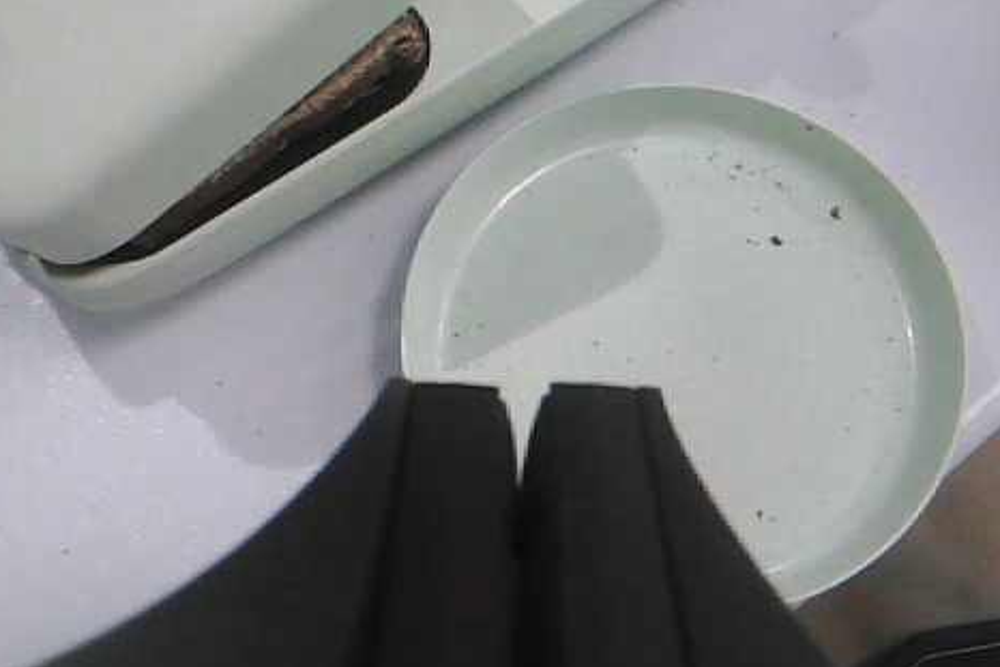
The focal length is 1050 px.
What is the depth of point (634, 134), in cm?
39.8
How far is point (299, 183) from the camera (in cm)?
33.9
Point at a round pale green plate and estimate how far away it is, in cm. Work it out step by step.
Pixel: (687, 241)
Edge pixels: (470, 167), (949, 449)
Size in the image = sqrt((949 - 470)^2 + (449 - 167)^2) = 556 px
True size: about 18.3 cm
Depth = focal length * true size / size in the image = 1050 * 18.3 / 556 = 34.6 cm
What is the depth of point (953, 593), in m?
1.008
